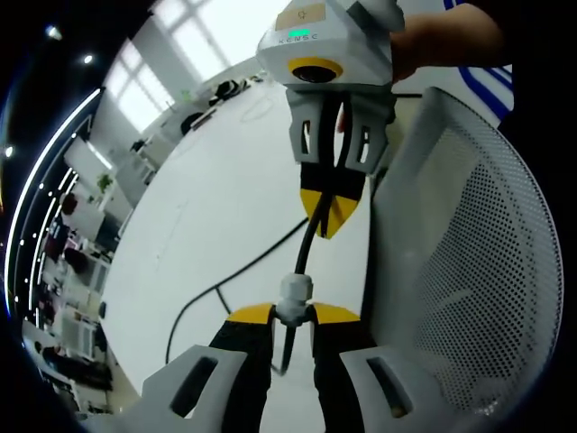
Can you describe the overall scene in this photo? A gripper with yellow-tipped fingers reaches over a white table in a bright, office-like room and holds a white fitting on a black cable. A second, similar gripper, with a person's arm behind it, is across from it at the cable. A perforated, light-colored basket is on the right, and windows and desks are visible in the background.
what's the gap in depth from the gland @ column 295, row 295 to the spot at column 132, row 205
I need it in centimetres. 108.9
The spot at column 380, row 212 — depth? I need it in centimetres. 30.4
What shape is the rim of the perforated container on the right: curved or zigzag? curved
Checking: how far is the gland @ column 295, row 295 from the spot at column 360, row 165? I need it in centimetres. 9.9
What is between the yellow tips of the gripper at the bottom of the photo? a white fitting on a black cable
